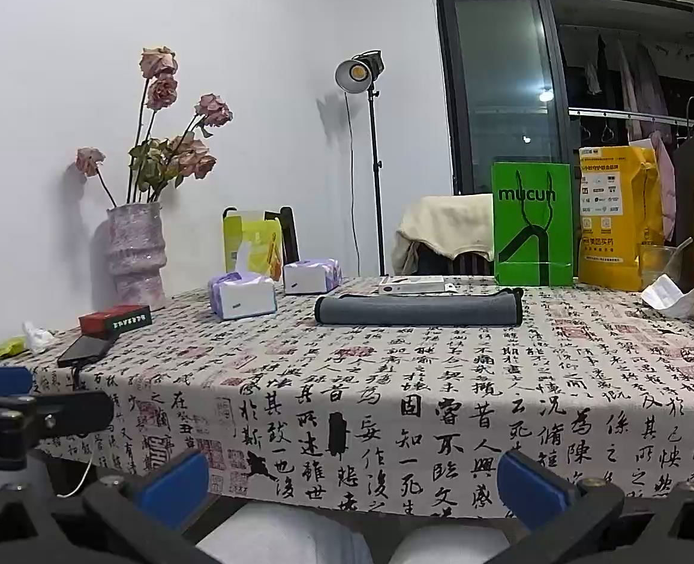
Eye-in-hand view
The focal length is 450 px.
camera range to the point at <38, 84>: 70.7 cm.
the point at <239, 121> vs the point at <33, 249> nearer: The point at <33, 249>.
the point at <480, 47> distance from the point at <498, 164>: 180.6 cm.
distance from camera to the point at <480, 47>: 225.2 cm.
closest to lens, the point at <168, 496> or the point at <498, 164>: The point at <168, 496>.
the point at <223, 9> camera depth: 134.1 cm.
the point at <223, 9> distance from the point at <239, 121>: 44.2 cm.
